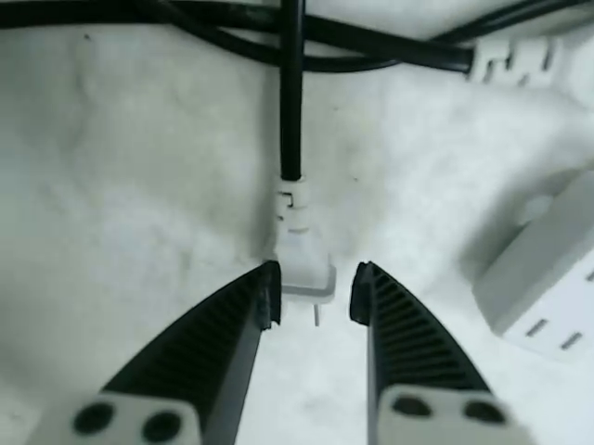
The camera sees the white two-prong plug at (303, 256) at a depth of 11.7 cm.
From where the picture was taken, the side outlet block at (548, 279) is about 10.4 cm away.
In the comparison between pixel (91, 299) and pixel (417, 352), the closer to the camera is pixel (417, 352).
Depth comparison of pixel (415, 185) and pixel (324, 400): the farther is pixel (324, 400).
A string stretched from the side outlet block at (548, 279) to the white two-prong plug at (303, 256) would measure 6.3 cm.
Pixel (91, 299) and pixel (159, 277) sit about 2.8 cm from each other.
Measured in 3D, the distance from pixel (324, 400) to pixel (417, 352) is 8.8 cm.
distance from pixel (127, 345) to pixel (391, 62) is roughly 13.3 cm
